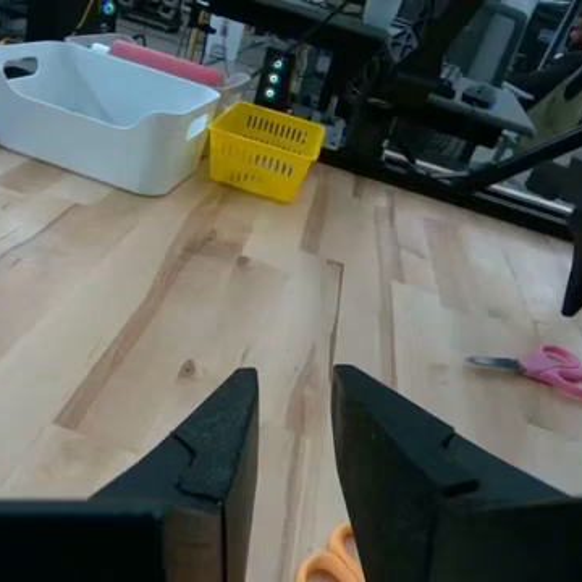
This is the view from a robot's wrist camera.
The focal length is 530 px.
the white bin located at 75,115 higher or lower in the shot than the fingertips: higher
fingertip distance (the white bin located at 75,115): 41.9cm
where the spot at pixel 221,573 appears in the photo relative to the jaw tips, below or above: below
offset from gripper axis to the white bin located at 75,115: 16.2cm left, 4.9cm up
